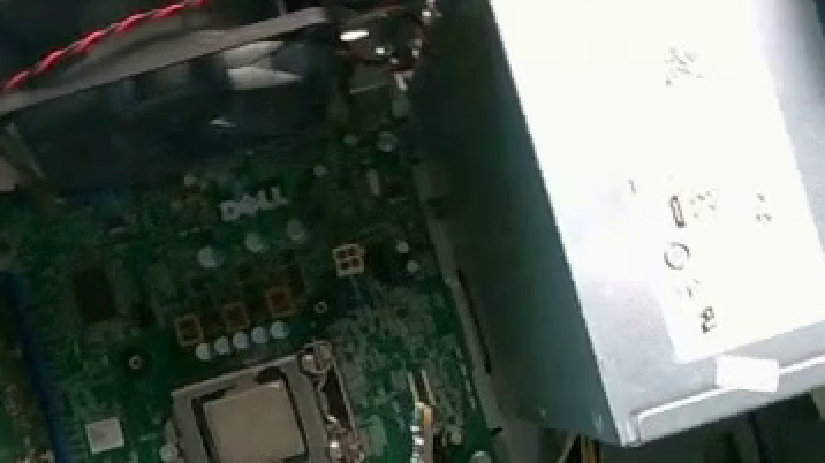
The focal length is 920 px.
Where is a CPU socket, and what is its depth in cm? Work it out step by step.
Location: (259, 429)
Opposite edges: (176, 455), (345, 403)
Size in pixels = √((345 - 176)² + (455 - 403)²) = 177 px
Actual size ≈ 6.8 cm
Distance from the camera = focal length × actual size / size in pixels = 920 × 6.8 / 177 = 35.3 cm
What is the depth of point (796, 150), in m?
0.223
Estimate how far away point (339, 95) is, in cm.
32.9
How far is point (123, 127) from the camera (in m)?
0.258
